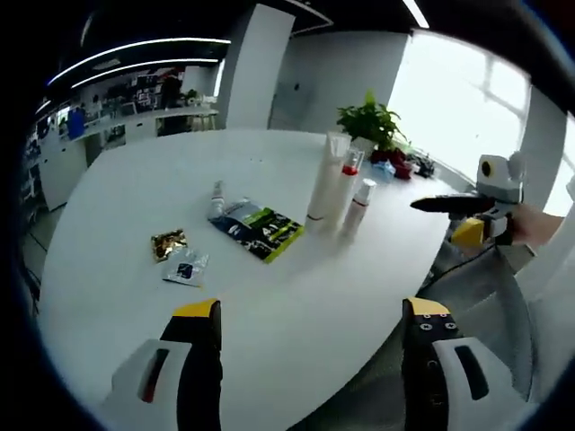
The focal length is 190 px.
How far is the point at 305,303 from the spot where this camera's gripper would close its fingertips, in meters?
0.128

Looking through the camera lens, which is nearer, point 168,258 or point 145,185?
point 168,258

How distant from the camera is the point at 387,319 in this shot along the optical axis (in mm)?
236

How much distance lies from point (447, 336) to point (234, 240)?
30.6 cm

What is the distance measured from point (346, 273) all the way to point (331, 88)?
2884 millimetres

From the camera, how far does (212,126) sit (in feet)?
8.079

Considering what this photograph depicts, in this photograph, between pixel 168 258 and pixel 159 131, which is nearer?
pixel 168 258

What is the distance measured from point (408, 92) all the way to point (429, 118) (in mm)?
406

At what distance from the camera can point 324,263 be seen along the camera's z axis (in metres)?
0.307

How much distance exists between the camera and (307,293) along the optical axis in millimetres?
252

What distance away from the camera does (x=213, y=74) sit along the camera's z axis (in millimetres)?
3848

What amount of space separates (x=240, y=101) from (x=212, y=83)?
356.8 centimetres

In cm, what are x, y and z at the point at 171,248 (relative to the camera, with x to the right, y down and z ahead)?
(-21.5, 4.3, 24.4)

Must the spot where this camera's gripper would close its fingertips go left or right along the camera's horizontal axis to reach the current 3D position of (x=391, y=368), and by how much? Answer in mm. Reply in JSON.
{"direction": "right", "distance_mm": 113}

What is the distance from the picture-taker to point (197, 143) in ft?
2.248

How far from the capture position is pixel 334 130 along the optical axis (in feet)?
8.294

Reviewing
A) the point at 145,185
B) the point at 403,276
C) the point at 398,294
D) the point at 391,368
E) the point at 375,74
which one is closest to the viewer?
the point at 391,368

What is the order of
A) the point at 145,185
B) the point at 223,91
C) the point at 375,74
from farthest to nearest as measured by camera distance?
the point at 223,91 → the point at 375,74 → the point at 145,185

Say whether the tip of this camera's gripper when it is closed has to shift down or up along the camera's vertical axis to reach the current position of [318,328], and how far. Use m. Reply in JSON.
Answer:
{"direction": "down", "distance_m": 0.083}

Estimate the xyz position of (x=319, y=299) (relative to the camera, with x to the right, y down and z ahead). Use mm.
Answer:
(17, 108, 247)

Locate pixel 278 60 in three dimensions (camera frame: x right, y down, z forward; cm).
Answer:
(-41.3, -237.6, 204.6)

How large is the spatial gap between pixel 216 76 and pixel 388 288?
20.674ft

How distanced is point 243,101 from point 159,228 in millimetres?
2683

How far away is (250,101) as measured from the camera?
2282 mm

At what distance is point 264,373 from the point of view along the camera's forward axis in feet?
0.488

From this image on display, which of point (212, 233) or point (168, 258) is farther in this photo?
point (212, 233)

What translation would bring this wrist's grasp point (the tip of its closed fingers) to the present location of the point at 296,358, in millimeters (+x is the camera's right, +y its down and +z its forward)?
(-9, 103, 47)
